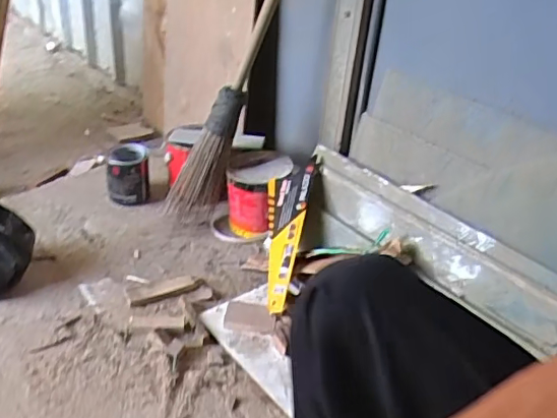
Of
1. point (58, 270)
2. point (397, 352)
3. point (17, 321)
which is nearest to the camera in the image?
point (397, 352)

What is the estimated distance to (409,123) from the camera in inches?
47.55

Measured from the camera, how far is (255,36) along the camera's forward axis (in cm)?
124.7

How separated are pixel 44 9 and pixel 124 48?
71.4 cm

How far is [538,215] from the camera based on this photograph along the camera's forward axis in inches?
37.48

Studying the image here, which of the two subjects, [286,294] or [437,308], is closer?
[437,308]

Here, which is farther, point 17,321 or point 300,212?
point 300,212

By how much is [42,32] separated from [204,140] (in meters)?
1.739

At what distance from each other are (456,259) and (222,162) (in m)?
0.552

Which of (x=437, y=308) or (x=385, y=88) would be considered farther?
(x=385, y=88)

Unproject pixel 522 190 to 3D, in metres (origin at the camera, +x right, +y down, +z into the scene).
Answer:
(0.399, -0.030, 0.970)

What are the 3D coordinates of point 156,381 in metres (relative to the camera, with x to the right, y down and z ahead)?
(-0.210, 0.296, 0.961)

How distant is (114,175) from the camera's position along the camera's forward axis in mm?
1360

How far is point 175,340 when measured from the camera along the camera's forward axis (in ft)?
3.347

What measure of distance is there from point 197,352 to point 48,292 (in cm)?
34.9

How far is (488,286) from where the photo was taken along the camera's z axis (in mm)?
995

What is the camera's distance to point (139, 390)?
37.23 inches

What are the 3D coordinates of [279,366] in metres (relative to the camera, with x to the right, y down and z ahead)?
(0.000, 0.278, 1.005)

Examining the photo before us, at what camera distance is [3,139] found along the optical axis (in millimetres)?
1730

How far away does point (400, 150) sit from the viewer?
1172mm

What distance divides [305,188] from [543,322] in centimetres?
50.6

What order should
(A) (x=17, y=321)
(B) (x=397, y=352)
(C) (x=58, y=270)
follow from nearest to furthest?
(B) (x=397, y=352) < (A) (x=17, y=321) < (C) (x=58, y=270)

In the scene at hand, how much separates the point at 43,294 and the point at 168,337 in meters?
0.293
